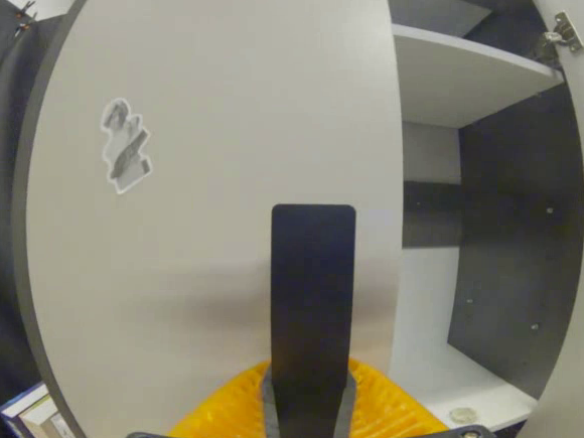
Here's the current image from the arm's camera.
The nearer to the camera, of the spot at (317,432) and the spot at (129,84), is the spot at (317,432).
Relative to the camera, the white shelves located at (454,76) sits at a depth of twenty-nine centimetres.
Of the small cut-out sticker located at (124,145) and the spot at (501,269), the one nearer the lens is the small cut-out sticker located at (124,145).
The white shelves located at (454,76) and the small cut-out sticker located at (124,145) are thirty-three centimetres apart.
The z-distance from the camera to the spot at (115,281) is sixteen centimetres.
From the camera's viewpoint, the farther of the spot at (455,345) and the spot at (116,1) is the spot at (455,345).
